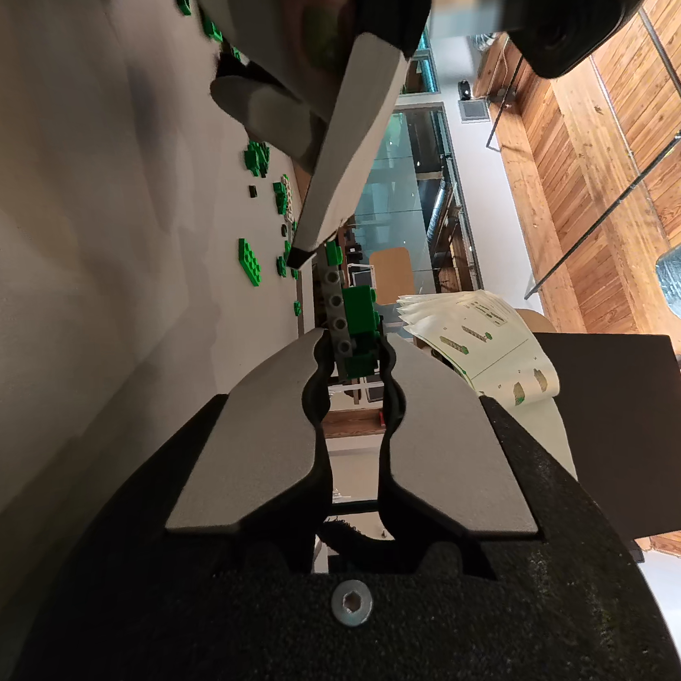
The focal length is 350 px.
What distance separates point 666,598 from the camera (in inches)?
84.07

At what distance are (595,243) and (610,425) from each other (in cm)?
420.4

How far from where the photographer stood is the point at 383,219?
4.854 m

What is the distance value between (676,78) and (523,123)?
8.589 feet

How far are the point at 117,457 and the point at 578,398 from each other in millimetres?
551

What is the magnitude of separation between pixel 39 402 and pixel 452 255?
5.155m

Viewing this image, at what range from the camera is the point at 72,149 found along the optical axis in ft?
0.301

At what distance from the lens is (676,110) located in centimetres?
276.7

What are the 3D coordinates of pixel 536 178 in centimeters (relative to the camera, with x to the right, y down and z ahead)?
(263.8, -213.8, 470.0)

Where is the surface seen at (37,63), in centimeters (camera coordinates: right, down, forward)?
(-6.6, -6.0, 8.5)

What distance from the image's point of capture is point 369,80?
9.7 centimetres

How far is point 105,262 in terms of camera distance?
98mm

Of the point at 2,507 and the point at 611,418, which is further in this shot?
the point at 611,418

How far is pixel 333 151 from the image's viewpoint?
0.101 meters

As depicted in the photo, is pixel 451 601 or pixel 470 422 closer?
pixel 451 601

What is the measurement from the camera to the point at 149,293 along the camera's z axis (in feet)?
0.386

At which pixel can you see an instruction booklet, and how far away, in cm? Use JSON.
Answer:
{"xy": [480, 341], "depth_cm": 41.2}

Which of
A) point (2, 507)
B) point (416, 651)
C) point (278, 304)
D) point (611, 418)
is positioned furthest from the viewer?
point (611, 418)
